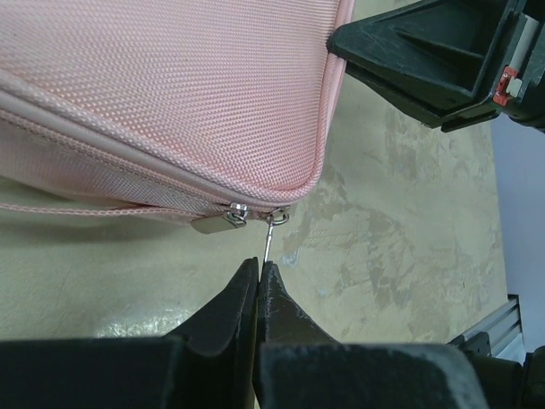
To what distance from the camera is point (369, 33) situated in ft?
0.61

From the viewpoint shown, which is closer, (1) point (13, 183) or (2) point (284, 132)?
(2) point (284, 132)

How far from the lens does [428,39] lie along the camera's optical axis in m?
0.19

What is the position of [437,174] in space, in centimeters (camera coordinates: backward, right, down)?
(-47.1, 22.5, -4.2)

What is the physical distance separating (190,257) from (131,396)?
0.629 ft

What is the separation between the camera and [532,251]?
626mm

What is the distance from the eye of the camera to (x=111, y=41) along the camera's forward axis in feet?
0.34

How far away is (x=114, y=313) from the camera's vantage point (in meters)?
0.18

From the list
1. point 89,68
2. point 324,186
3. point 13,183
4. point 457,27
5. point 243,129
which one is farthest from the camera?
point 324,186

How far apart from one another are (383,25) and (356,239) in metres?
0.20

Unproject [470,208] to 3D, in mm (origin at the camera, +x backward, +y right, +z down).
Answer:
(-542, 313, 7)

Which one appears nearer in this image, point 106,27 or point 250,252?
point 106,27

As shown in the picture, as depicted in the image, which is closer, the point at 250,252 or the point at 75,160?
the point at 75,160

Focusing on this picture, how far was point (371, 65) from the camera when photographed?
0.19m

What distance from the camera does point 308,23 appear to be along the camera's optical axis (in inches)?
6.73

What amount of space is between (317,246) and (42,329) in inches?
7.84

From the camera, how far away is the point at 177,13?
0.12 m

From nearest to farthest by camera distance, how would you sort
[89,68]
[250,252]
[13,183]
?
[89,68] → [13,183] → [250,252]

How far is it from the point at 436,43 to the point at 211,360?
202mm

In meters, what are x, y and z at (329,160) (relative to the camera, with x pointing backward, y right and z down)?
(-0.319, 0.052, -0.040)

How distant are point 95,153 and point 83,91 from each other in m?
0.02

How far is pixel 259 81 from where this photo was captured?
0.447ft

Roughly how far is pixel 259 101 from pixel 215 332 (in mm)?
88
